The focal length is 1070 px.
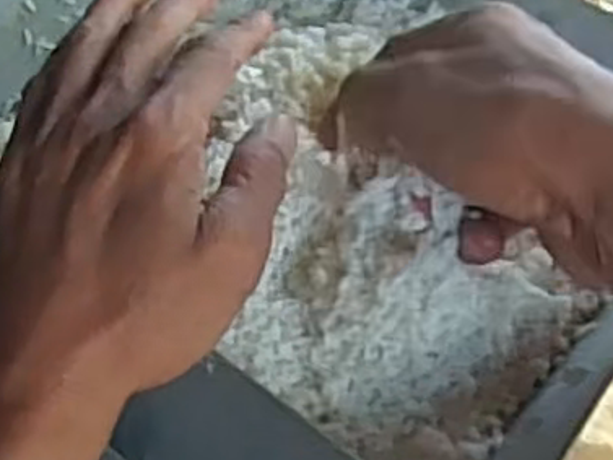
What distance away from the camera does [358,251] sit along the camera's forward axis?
1.252 feet

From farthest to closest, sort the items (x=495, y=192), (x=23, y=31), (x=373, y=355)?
(x=23, y=31), (x=373, y=355), (x=495, y=192)

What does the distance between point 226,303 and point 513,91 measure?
10.0cm

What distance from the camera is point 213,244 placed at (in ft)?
1.027

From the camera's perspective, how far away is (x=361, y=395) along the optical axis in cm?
38.4

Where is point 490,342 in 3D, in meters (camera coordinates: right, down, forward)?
(0.060, 0.037, 0.381)

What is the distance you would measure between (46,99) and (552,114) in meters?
0.160

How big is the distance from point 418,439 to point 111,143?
0.146 m

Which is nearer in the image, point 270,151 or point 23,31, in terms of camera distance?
point 270,151

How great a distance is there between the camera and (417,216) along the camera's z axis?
367mm

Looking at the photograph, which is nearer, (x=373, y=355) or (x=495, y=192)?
(x=495, y=192)

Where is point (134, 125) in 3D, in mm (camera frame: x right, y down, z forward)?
(-52, -32, 321)

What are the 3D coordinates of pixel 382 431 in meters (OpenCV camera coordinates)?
(0.024, 0.068, 0.378)

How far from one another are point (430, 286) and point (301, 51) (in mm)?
122

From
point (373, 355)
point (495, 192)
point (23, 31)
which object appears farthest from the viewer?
point (23, 31)

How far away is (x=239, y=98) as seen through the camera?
1.382 feet

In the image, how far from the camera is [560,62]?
313 millimetres

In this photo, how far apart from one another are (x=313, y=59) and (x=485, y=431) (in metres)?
0.159

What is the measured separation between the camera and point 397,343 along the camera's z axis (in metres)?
0.376

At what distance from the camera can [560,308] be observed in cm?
38.9

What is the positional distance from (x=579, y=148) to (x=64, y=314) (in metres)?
0.148

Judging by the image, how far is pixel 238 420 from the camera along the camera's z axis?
0.344 meters
